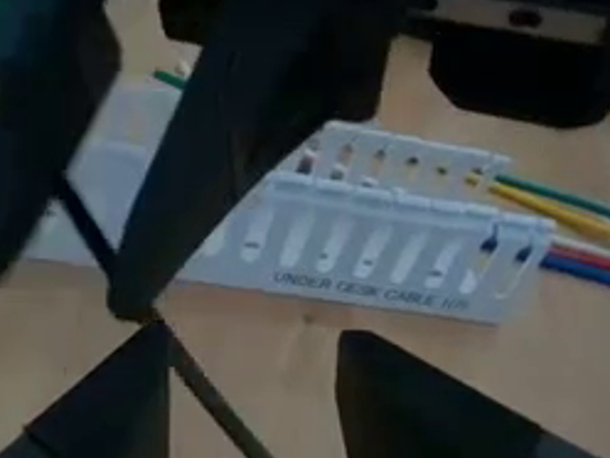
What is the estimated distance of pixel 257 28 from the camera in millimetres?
135

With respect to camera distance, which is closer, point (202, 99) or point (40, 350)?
point (202, 99)

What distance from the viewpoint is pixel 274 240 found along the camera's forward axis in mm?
276

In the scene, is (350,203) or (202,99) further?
(350,203)

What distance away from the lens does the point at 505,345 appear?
1.027 feet

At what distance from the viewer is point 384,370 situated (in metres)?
0.092

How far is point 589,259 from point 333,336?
16.0 cm

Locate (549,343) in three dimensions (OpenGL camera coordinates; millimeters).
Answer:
(92, -44, -323)

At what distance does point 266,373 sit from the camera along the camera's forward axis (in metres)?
0.256

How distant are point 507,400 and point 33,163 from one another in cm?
20.9

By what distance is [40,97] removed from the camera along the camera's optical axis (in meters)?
0.127

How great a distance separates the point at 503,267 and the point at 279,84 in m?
0.186

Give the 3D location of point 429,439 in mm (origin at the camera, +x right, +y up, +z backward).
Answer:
(11, -20, -78)

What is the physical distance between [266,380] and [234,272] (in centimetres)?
4.4

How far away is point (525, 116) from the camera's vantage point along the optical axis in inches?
7.62

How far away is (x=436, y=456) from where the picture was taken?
77 millimetres

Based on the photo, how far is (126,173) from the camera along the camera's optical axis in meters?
0.249

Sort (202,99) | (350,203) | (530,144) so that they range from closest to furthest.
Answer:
(202,99)
(350,203)
(530,144)

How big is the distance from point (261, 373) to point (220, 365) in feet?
0.045

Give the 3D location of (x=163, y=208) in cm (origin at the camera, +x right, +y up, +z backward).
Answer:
(-2.3, 0.3, -12.8)

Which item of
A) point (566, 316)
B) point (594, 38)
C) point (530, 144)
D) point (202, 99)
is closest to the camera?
point (202, 99)

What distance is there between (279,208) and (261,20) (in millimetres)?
136

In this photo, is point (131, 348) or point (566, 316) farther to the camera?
point (566, 316)
